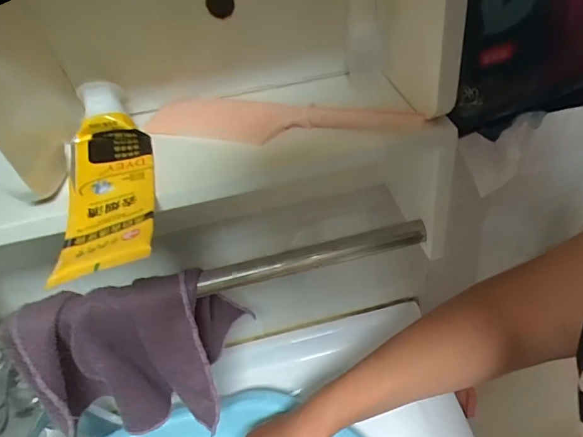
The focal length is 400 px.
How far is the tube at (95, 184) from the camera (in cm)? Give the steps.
Edges: (104, 81), (71, 280)
Physical size ≈ 11.3 cm
Size in pixels = √((104 - 71)² + (280 - 81)²) = 202 px
Depth = focal length · physical size / size in pixels = 400 · 11.3 / 202 = 22.4 cm
